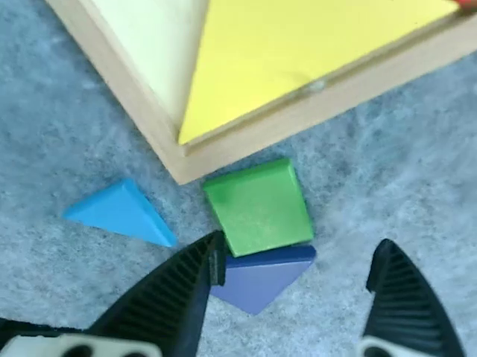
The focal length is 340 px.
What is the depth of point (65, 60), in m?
0.118
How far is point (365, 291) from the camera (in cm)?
15.5
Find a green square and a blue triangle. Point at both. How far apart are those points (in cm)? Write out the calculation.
Green square: pixel (257, 202), depth ≈ 12.9 cm
Blue triangle: pixel (120, 210), depth ≈ 13.4 cm
Gap in the image plane ≈ 5.4 cm
Depth gap = 13.4 - 12.9 = 0.5 cm
Straight-line distance = sqrt(gap in the image plane^2 + depth gap^2) = sqrt(5.4^2 + 0.5^2) = 5.4 cm
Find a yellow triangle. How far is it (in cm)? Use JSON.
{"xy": [264, 48], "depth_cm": 10.2}
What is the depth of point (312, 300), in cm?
16.0
